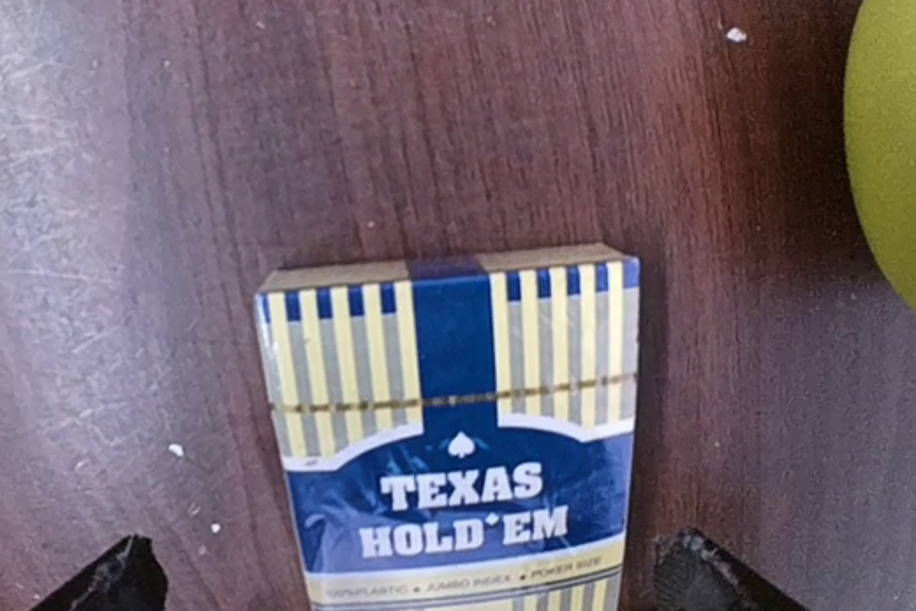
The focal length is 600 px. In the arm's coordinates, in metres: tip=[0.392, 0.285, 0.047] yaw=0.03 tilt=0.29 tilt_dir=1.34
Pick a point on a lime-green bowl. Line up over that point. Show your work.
Lime-green bowl: pixel (901, 88)
Spot straight below the gripper: (408, 542)
Error right in the picture ~ 0.089 m
Error up in the picture ~ 0.083 m
Picture right, in the arm's axes = (cos(yaw), sin(yaw)) = (cos(0.03), sin(0.03)) = (1.000, 0.030)
Picture up, in the arm's axes = (-sin(yaw), cos(yaw)) = (-0.030, 1.000)
Move = error right * picture right + error up * picture up = 0.089 * (1.000, 0.030) + 0.083 * (-0.030, 1.000) = (0.087, 0.086) m
Goal = tip + move = (0.392, 0.285) + (0.087, 0.086) = (0.479, 0.371) m
Length of the move = sqrt(0.087**2 + 0.086**2) = 0.122 m
Lined up before moving (within 0.02 m)? 0.122 >= 0.02, so no
